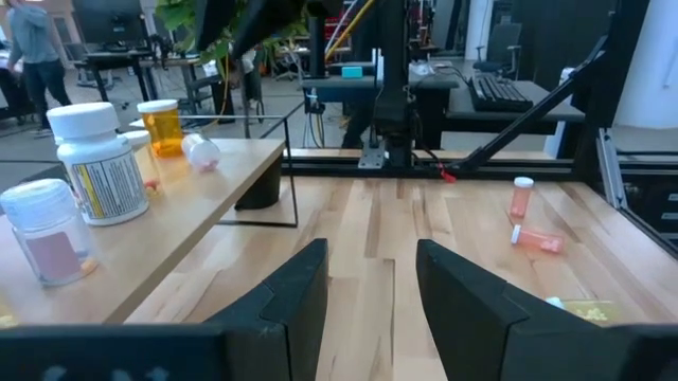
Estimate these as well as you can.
Operator check: the white cap seen at (86,120) left or right of TCP? left
Going 8 centimeters along the direction the fingers point: short of the white cap seen at (86,120) still? Return a boolean. true
